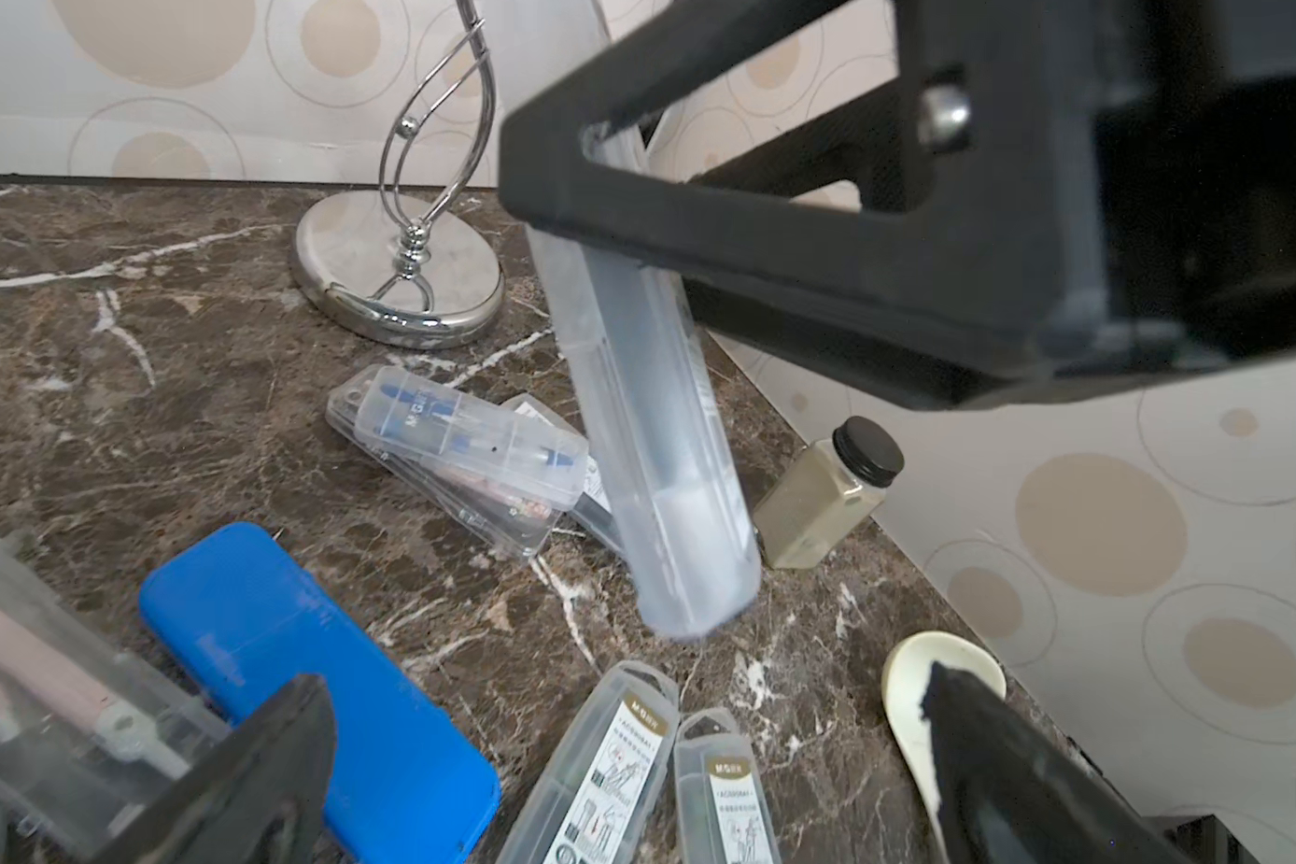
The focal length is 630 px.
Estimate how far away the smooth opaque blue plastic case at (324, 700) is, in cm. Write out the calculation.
True size ≈ 15.6 cm
Edges: (191, 548), (464, 860)
Size in pixels = √((464 − 191)² + (860 − 548)²) = 415 px
Depth = focal length × true size / size in pixels = 630 × 15.6 / 415 = 23.7 cm
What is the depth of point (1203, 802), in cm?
45.3
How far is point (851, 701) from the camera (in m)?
0.376
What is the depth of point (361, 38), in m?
0.476
